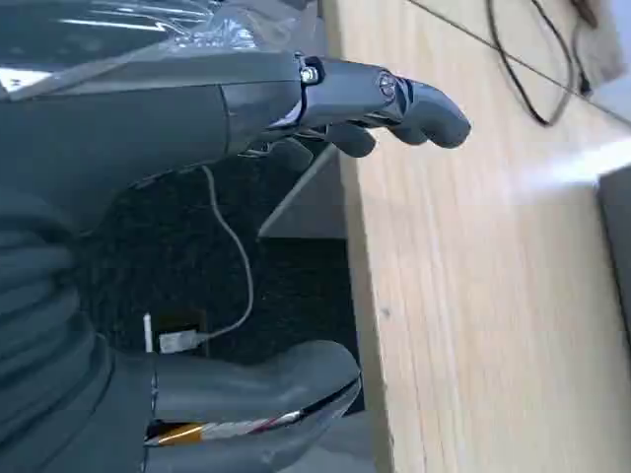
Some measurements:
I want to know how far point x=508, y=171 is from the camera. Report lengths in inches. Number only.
13
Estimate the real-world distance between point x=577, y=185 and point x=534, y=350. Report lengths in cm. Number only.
21
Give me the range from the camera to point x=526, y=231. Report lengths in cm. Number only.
33
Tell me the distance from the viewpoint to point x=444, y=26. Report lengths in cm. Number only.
34
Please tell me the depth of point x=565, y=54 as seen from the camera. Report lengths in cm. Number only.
47
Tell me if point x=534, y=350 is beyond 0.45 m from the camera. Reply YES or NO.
NO
